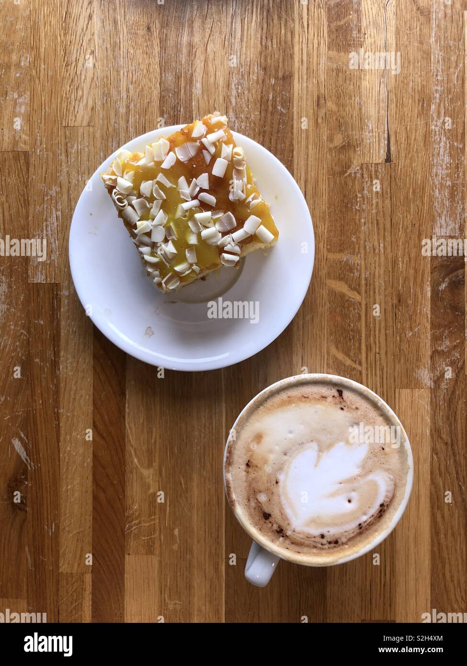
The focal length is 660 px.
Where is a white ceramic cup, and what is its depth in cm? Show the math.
Pixel: (267, 549)
Edges: (264, 585), (356, 382)
Size in pixels = sqrt((356 - 264)**2 + (585 - 382)**2) = 223 px
Real size ~ 12.6 cm
Depth = focal length * real size / size in pixels = 660 * 12.6 / 223 = 37.3 cm
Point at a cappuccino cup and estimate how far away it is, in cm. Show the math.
Pixel: (315, 472)
Edges: (260, 586), (359, 384)
Size in pixels = sqrt((359 - 260)**2 + (586 - 384)**2) = 225 px
Real size ~ 12.7 cm
Depth = focal length * real size / size in pixels = 660 * 12.7 / 225 = 37.3 cm
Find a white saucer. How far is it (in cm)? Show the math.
Pixel: (187, 307)
Edges: (77, 289), (311, 265)
Size in pixels = sqrt((311 - 77)**2 + (289 - 265)**2) = 235 px
Real size ~ 14.6 cm
Depth = focal length * real size / size in pixels = 660 * 14.6 / 235 = 41.0 cm
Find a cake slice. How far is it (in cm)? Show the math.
Pixel: (190, 204)
Edges: (154, 143), (226, 265)
Size in pixels = sqrt((226 - 154)**2 + (265 - 143)**2) = 142 px
Real size ~ 8.2 cm
Depth = focal length * real size / size in pixels = 660 * 8.2 / 142 = 38.1 cm
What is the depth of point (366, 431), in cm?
37.4
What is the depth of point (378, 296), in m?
0.436
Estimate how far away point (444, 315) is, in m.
0.437
